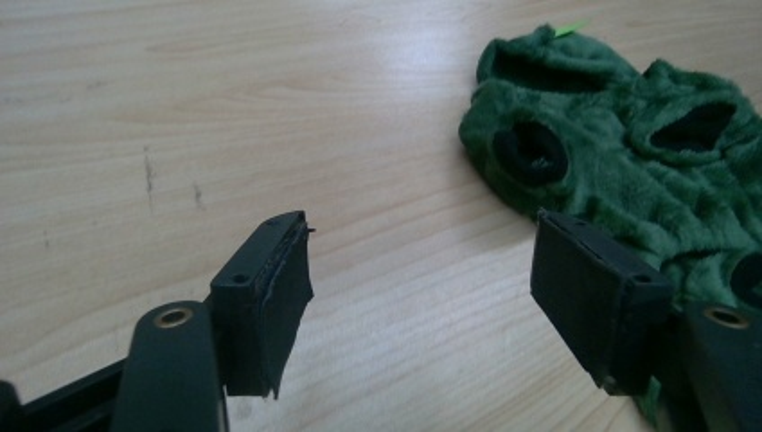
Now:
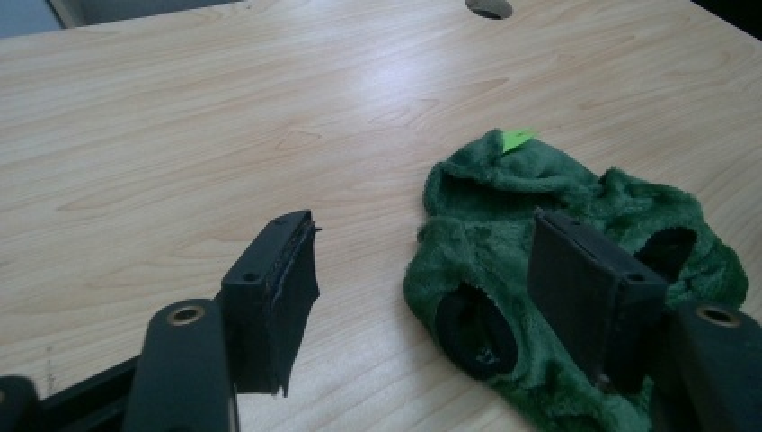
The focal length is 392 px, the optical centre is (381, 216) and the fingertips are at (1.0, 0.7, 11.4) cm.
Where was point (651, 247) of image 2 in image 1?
[690, 120]
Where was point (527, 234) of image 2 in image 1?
[573, 106]
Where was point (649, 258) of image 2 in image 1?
[688, 129]
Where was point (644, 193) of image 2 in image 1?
[687, 80]
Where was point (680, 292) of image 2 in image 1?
[714, 159]
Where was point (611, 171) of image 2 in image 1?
[657, 62]
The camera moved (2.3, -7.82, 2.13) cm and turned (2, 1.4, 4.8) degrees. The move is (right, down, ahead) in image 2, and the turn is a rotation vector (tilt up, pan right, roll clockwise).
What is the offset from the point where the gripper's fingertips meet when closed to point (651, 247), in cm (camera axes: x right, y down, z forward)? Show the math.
Same point in image 1: (690, 120)
Lens distortion: small
Corrected for the turn = (690, 120) rotated by (-2, -1.4, -4.8) degrees = (664, 112)
Parallax in y = 112 - 247 = -135 px
Pixels from centre = 112 - 216 = -104 px
Depth = (focal length * move down - pixels from centre * move ahead) / parallax = (392 * (-7.82) - (-104) * 2.13) / (-135) = (-3065.44 - (-221.52)) / (-135) = -2843.92 / (-135) = 21.1 cm
Right of the camera ~ 14.7 cm
Down from the camera ~ 1.7 cm
From the fingertips = (right, down, depth) - fingertips = (14.7, 1.7, 21.1) - (1.0, 0.7, 11.4) = (13.7, 1.0, 9.7) cm
Between the fingers? no
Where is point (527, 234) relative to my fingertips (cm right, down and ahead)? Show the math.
Same point in image 1: (573, 106)
Lens distortion: small
Corrected for the turn = (573, 106) rotated by (-2, -1.4, -4.8) degrees = (550, 107)
Parallax in y = 107 - 234 = -127 px
Pixels from centre = 107 - 216 = -109 px
Depth = (focal length * move down - pixels from centre * move ahead) / parallax = (392 * (-7.82) - (-109) * 2.13) / (-127) = (-3065.44 - (-232.17)) / (-127) = -2833.27 / (-127) = 22.3 cm
Right of the camera = (x - centre x) * depth / focal length = (527 - 381) * 22.3 / 392 = 8.3 cm
Down from the camera = (y - centre y) * depth / focal length = (234 - 216) * 22.3 / 392 = 1.0 cm
From the fingertips = (right, down, depth) - fingertips = (8.3, 1.0, 22.3) - (1.0, 0.7, 11.4) = (7.3, 0.3, 10.9) cm
Between the fingers? no
